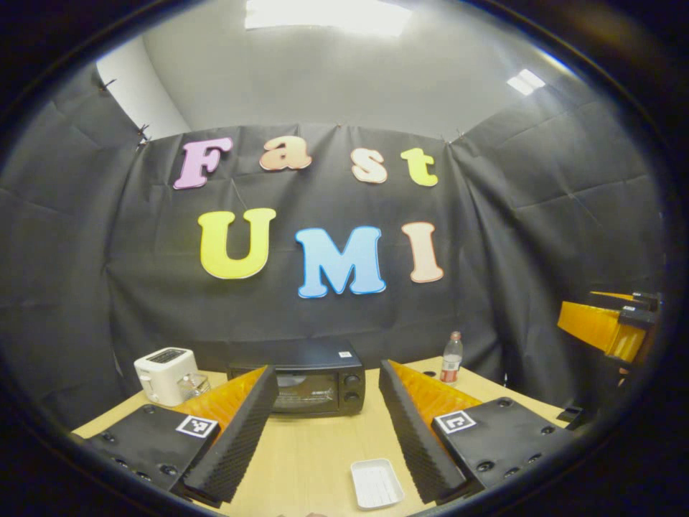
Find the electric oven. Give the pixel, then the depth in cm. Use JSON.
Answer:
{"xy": [301, 386], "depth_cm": 53.1}

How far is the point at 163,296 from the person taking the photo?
79.1 cm

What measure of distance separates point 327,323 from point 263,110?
226.1 centimetres

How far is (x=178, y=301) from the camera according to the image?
812mm

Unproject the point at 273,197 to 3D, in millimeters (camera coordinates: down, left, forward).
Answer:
(-343, 346, 1056)

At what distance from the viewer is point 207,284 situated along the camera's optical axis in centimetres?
86.8

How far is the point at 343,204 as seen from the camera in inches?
44.24

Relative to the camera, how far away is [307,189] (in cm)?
110.5

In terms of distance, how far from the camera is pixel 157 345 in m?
0.74

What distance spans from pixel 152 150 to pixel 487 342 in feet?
7.59

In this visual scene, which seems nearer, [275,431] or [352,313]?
[275,431]

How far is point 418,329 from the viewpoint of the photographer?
3.361 feet

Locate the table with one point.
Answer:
[307, 459]

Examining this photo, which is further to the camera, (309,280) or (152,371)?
(309,280)

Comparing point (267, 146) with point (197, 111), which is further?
point (197, 111)

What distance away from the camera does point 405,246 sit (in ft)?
3.73

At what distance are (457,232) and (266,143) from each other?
1.26 m

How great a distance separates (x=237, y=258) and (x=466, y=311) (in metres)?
1.17

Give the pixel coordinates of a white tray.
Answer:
[375,483]

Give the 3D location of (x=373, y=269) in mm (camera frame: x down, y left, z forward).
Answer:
(58, -136, 1064)
